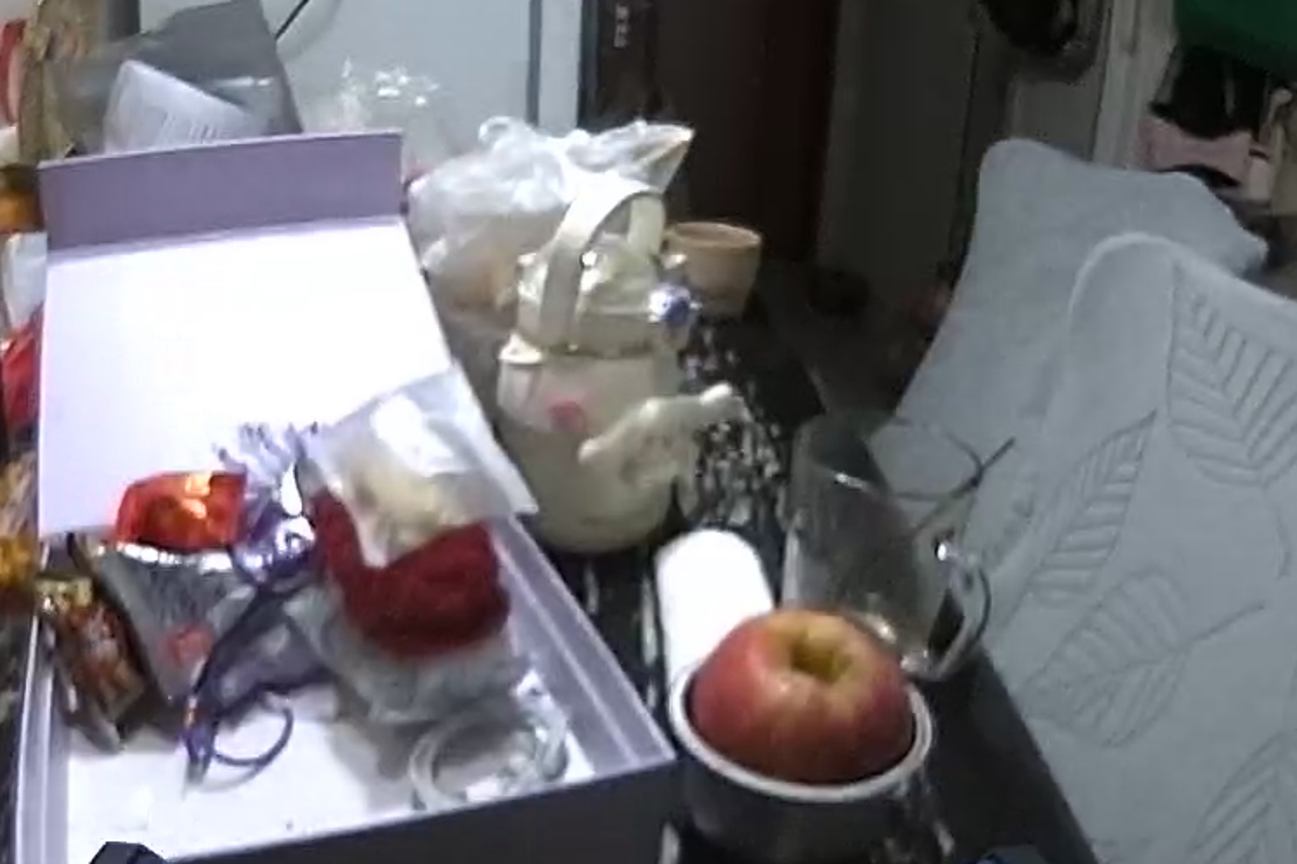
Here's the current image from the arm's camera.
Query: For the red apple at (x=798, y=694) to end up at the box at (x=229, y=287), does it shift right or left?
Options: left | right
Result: left
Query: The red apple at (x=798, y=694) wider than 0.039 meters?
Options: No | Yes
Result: Yes
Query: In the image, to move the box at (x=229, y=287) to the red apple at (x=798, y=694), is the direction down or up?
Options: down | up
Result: down
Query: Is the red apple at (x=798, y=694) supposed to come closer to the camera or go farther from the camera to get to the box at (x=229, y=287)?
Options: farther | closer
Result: farther
